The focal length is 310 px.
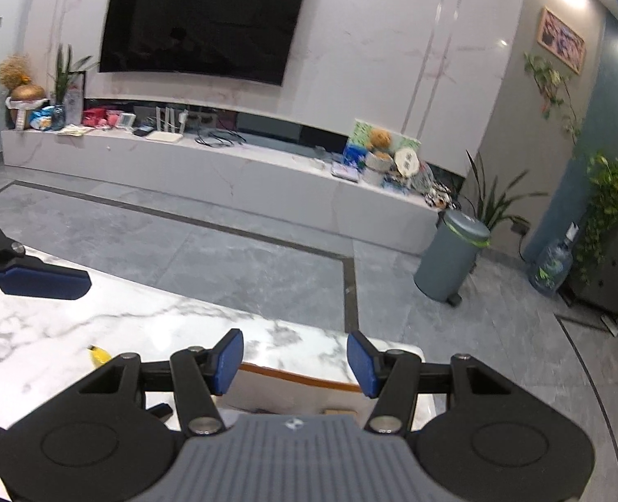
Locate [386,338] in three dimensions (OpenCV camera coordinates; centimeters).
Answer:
(30.1, 33.8, 113.9)

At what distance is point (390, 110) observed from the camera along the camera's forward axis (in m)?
1.567

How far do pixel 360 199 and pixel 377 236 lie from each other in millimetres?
246

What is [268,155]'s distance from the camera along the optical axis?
5.375ft

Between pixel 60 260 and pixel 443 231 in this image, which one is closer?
pixel 60 260

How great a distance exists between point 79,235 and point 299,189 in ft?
3.769

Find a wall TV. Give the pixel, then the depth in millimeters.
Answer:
[199, 28], 1255 millimeters

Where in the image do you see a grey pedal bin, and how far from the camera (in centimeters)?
(452, 254), 131.1 centimeters

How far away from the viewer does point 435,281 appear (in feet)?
4.610

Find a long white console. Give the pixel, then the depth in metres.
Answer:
(220, 171), 1.564 metres

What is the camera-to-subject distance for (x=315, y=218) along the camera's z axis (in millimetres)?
1678

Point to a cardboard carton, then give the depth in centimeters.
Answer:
[335,408], 35.8 centimeters

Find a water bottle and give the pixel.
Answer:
[550, 270]

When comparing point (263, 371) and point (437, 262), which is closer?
point (263, 371)

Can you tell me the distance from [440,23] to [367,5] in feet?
1.367

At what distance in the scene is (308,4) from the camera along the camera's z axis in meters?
1.254

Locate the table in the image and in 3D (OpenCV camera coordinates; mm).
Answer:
[137,315], at (-292, 109, 461)

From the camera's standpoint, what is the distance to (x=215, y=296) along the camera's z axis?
1.112 metres

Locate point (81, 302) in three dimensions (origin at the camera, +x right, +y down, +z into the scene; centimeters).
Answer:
(-40.9, 8.9, 43.9)

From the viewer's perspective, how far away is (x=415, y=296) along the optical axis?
1.419 meters

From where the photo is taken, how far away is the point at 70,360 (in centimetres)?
34.5

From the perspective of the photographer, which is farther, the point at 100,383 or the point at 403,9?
the point at 403,9

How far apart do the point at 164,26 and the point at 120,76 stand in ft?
1.630
